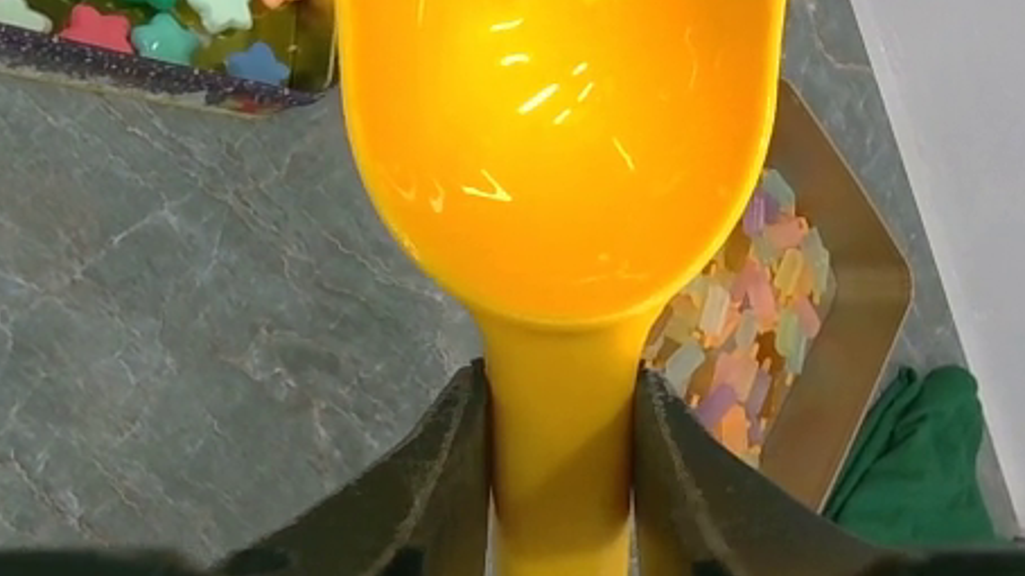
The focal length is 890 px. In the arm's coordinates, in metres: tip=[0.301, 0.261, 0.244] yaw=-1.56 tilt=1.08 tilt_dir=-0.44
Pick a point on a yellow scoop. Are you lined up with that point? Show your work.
Yellow scoop: pixel (561, 91)
Going straight down, the gripper lands at: (179, 346)
Error right in the image ≈ -0.012 m, after correcting for the viewing angle (in raw pixels, the point is right of the landing spot)
Error up in the image ≈ 0.045 m
Image right, in the arm's axes = (cos(yaw), sin(yaw)) = (cos(-1.56), sin(-1.56)) = (0.011, -1.000)
Image up, in the arm's axes = (-sin(yaw), cos(yaw)) = (1.000, 0.011)
Move = error right · image right + error up · image up = -0.012 · (0.011, -1.000) + 0.045 · (1.000, 0.011) = (0.045, 0.012) m
New position = tip + move = (0.301, 0.261) + (0.045, 0.012) = (0.346, 0.273) m
Distance to move = √(0.045² + 0.012²) = 0.047 m
Lined up (within 0.02 m)? 0.047 ≥ 0.02, so no
